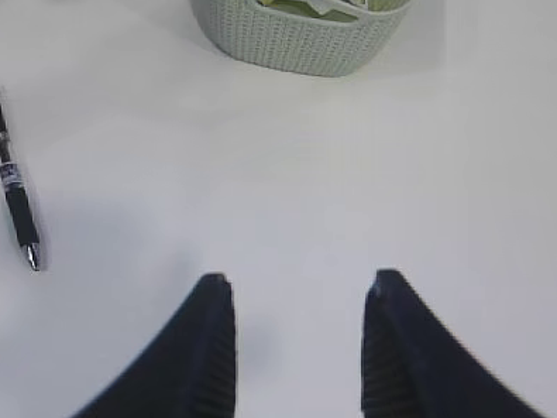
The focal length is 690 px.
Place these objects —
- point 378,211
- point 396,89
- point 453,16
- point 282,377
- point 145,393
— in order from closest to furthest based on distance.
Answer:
point 145,393 → point 282,377 → point 378,211 → point 396,89 → point 453,16

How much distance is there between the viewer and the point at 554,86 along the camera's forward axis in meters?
0.550

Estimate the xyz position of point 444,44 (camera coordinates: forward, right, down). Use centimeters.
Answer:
(55.1, 13.5, -13.3)

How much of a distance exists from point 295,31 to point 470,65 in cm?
17.0

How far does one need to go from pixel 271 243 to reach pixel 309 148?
78 millimetres

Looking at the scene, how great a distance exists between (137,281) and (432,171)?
21.9 centimetres

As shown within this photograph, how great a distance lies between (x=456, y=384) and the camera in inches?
3.28

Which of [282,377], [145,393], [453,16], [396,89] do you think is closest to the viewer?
[145,393]

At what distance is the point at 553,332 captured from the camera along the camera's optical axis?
45.9cm

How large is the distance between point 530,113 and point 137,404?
510 mm

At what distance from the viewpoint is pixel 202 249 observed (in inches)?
17.53

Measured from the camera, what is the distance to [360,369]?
42.9 cm

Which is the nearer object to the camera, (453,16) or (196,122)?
(196,122)

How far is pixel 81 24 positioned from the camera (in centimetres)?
50.5

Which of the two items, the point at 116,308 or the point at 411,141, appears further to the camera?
the point at 411,141

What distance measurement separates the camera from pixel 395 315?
10.0 centimetres

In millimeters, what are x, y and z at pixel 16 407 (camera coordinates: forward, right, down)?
(392, -141, 106)

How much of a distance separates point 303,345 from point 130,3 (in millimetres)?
286

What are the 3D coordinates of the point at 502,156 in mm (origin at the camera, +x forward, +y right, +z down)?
(513, 168, -39)

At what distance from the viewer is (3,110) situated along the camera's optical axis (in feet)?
1.531

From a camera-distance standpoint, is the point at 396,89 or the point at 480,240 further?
the point at 396,89

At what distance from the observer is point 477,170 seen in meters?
0.503

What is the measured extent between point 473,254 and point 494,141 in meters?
0.097
